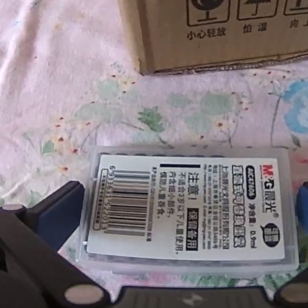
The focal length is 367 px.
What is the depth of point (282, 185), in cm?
14.1
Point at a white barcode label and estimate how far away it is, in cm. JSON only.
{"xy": [189, 213], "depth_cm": 13.4}
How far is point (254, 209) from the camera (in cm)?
13.4
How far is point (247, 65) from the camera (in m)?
0.197
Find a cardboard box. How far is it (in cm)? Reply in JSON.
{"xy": [295, 1], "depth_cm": 16.7}
